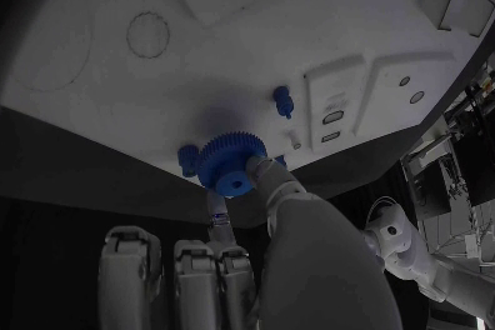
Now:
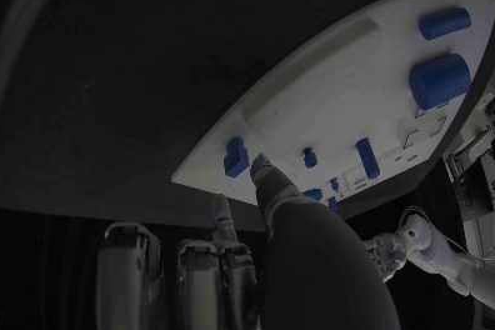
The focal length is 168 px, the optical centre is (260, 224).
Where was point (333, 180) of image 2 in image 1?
[279, 91]
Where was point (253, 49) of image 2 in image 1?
out of view
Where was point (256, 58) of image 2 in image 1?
out of view
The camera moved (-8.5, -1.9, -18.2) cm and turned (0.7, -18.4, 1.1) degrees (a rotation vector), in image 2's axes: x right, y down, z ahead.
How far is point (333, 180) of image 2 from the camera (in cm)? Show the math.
In image 1: (279, 91)
Lens distortion: too large to triangulate
Estimated depth ≈ 28.9 cm
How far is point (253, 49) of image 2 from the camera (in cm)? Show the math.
In image 1: out of view, so can't triangulate
Estimated depth ≈ 9.0 cm
